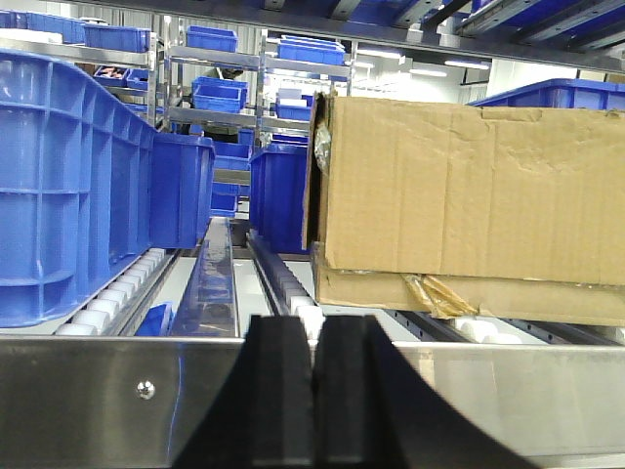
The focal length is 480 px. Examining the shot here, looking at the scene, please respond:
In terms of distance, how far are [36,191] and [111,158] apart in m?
0.130

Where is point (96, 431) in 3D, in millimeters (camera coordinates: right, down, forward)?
(-103, 100, 233)

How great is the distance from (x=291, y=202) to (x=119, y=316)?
0.383m

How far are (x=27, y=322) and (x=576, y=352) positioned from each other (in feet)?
1.049

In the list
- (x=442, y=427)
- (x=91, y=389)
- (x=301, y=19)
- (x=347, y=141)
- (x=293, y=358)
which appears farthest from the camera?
(x=301, y=19)

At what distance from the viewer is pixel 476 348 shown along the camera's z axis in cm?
27.1

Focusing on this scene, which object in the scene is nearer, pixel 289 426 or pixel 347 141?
pixel 289 426

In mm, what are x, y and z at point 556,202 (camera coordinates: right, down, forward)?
(216, -18, 434)

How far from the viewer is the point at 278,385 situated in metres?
0.086

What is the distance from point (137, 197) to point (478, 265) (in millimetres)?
377

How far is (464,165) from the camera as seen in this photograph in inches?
16.92

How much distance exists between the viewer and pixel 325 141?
427 millimetres

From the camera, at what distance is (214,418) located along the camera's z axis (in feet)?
0.258

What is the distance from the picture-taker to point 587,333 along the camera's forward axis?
476 millimetres

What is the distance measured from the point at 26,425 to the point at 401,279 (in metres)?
0.301

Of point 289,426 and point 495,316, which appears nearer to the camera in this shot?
point 289,426

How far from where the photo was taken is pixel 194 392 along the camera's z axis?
241 mm

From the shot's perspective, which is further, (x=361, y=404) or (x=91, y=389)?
(x=91, y=389)

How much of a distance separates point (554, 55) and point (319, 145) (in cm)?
96.9

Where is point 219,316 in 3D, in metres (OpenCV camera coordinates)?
(-0.060, 0.060, 0.311)

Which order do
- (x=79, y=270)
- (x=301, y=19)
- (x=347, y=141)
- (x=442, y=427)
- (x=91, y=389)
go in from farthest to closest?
(x=301, y=19), (x=347, y=141), (x=79, y=270), (x=91, y=389), (x=442, y=427)

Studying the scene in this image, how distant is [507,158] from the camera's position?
0.431 m

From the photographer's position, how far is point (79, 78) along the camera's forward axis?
31.2 cm
